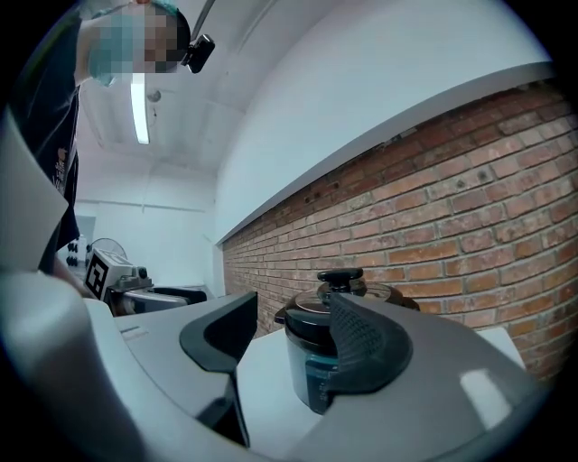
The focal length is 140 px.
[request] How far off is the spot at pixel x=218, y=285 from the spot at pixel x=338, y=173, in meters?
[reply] 2.7 m
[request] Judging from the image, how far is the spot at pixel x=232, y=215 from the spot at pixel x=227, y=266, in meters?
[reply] 1.1 m
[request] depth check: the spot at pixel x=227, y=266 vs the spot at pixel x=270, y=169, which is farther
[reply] The spot at pixel x=227, y=266
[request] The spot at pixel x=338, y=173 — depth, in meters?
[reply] 0.6 m
